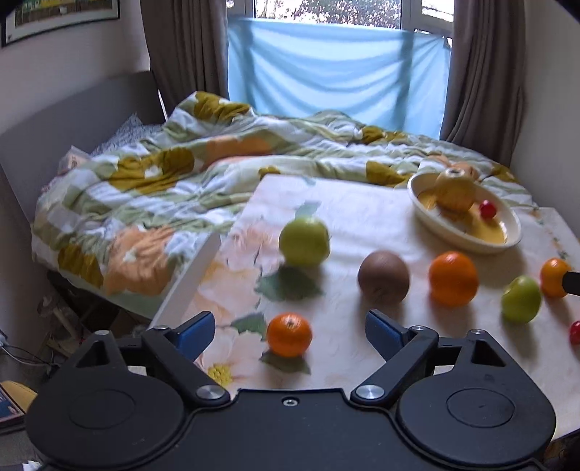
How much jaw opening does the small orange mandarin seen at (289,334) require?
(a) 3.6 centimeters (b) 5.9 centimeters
a
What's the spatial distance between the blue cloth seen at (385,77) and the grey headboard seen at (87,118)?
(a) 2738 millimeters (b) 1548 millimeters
b
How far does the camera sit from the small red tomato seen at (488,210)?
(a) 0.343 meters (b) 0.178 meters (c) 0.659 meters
a
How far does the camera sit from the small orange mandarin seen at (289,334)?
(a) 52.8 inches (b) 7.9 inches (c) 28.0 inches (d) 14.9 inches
b
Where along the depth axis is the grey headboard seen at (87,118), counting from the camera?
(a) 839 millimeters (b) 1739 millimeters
a
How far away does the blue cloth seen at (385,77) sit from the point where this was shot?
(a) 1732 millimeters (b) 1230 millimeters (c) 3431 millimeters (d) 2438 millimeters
b
